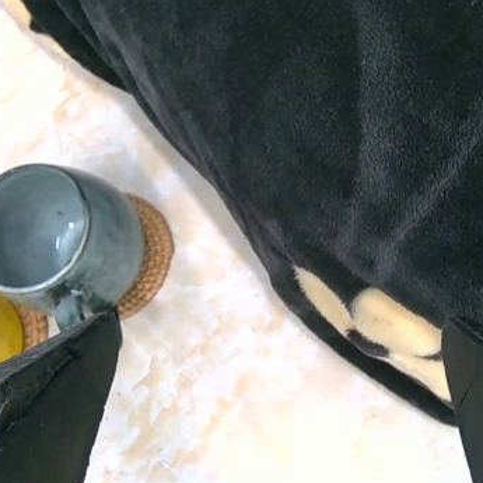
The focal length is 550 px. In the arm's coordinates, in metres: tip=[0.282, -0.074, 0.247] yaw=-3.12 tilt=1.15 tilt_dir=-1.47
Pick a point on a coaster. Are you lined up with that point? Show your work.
Coaster: pixel (158, 237)
Spot straight below the gripper: (338, 370)
Error right in the image: about -0.129 m
Error up in the image: about 0.095 m
Image right, in the arm's axes = (cos(yaw), sin(yaw)) = (cos(-3.12), sin(-3.12)) = (-1.000, -0.022)
Image up, in the arm's axes = (-sin(yaw), cos(yaw)) = (0.022, -1.000)
Move = error right * image right + error up * image up = -0.129 * (-1.000, -0.022) + 0.095 * (0.022, -1.000) = (0.131, -0.092) m
Target = tip + move = (0.282, -0.074) + (0.131, -0.092) = (0.413, -0.166) m
Distance to move = sqrt(0.131^2 + (-0.092)^2) = 0.160 m
Lined up (within 0.02 m)? 0.160 >= 0.02, so no
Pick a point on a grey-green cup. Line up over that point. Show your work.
Grey-green cup: pixel (56, 241)
Spot straight below the gripper: (338, 370)
Error right in the image: about -0.200 m
Error up in the image: about 0.089 m
Image right, in the arm's axes = (cos(yaw), sin(yaw)) = (cos(-3.12), sin(-3.12)) = (-1.000, -0.022)
Image up, in the arm's axes = (-sin(yaw), cos(yaw)) = (0.022, -1.000)
Move = error right * image right + error up * image up = -0.200 * (-1.000, -0.022) + 0.089 * (0.022, -1.000) = (0.202, -0.085) m
Target = tip + move = (0.282, -0.074) + (0.202, -0.085) = (0.484, -0.159) m
Distance to move = sqrt(0.202^2 + (-0.085)^2) = 0.219 m
Lined up to begin with (within 0.02 m)? 0.219 >= 0.02, so no
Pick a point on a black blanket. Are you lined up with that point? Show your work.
Black blanket: pixel (448, 112)
Spot straight below the gripper: (338, 370)
Error right in the image: about 0.048 m
Error up in the image: about 0.059 m
Image right, in the arm's axes = (cos(yaw), sin(yaw)) = (cos(-3.12), sin(-3.12)) = (-1.000, -0.022)
Image up, in the arm's axes = (-sin(yaw), cos(yaw)) = (0.022, -1.000)
Move = error right * image right + error up * image up = 0.048 * (-1.000, -0.022) + 0.059 * (0.022, -1.000) = (-0.047, -0.060) m
Target = tip + move = (0.282, -0.074) + (-0.047, -0.060) = (0.235, -0.134) m
Distance to move = sqrt((-0.047)^2 + (-0.060)^2) = 0.076 m
Lined up (within 0.02 m)? 0.076 >= 0.02, so no
